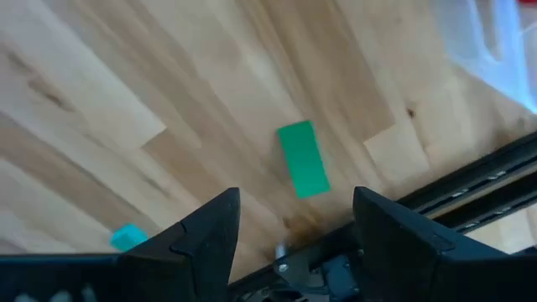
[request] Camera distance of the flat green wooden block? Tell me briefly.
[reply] About 10.1 inches.
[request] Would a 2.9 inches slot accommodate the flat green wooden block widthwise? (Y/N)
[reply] Y
